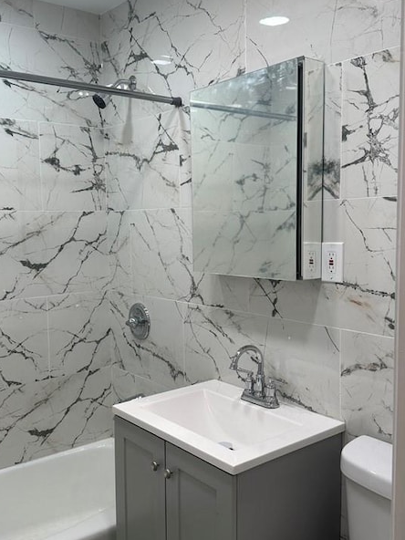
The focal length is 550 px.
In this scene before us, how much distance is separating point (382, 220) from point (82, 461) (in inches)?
78.6

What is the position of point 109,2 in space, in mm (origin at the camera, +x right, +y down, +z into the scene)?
(-455, -1312, 2714)

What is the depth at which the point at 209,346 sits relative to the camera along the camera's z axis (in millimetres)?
2357

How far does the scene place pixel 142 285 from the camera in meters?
2.75

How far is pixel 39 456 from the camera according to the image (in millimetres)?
2770

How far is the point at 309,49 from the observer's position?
186 centimetres

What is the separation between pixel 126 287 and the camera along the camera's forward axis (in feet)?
9.45

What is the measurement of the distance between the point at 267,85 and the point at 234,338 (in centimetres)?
97

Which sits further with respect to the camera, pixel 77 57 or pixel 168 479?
pixel 77 57

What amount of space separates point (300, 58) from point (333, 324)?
0.88 m

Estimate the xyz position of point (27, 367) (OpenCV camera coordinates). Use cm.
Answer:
(-86, 48, 271)

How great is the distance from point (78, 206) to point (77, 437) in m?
1.22

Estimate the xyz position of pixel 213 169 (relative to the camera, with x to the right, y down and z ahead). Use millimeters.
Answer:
(45, -402, 2211)

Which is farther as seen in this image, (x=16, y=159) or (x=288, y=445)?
(x=16, y=159)

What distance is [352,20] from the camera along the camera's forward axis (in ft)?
5.67

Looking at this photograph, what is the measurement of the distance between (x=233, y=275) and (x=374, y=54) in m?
0.90

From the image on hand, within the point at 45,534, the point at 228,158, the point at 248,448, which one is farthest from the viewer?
the point at 45,534

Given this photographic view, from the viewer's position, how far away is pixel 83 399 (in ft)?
9.59

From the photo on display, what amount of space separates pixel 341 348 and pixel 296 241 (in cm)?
39

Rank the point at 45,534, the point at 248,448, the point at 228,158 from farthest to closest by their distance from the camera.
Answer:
the point at 45,534 → the point at 228,158 → the point at 248,448

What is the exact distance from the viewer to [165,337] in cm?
261

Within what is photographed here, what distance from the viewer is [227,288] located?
7.35ft
